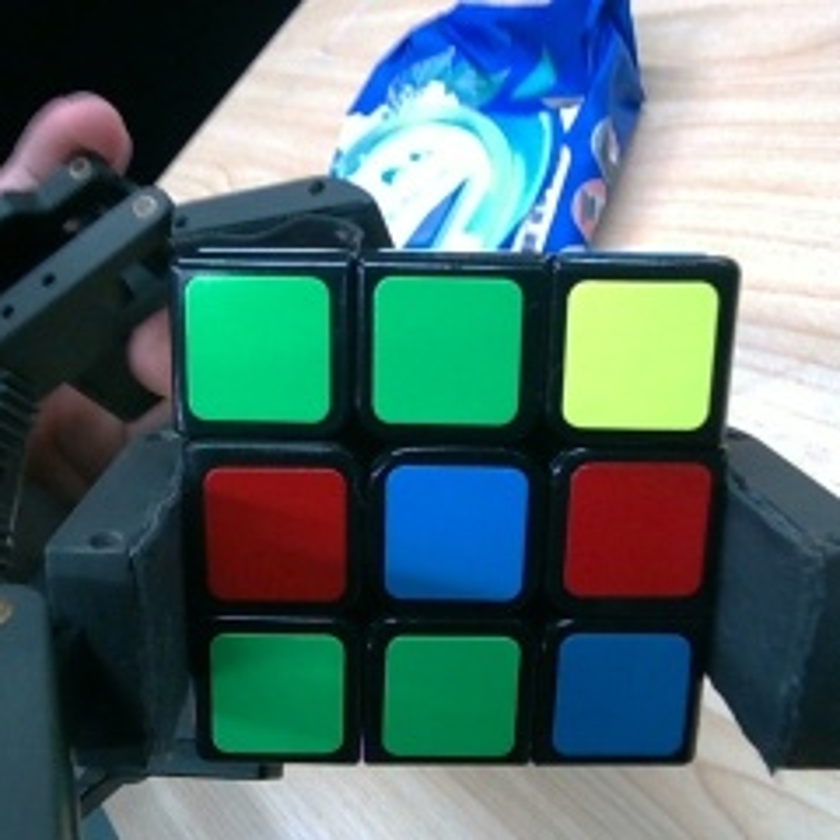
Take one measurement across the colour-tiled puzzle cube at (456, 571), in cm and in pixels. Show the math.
Actual size ≈ 5.7 cm
Endpoints: (456, 257), (456, 761)
Size in pixels = 761 - 257 = 504 px
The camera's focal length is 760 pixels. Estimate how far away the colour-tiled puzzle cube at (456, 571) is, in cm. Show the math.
Distance from the camera = focal length · actual size / size in pixels = 760 · 5.7 / 504 = 8.6 cm
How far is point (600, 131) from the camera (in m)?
0.246
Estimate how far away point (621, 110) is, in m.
0.259
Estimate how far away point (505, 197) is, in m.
0.264
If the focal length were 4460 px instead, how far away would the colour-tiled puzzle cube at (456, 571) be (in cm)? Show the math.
Distance from the camera = focal length · actual size / size in pixels = 4460 · 5.7 / 504 = 50.4 cm
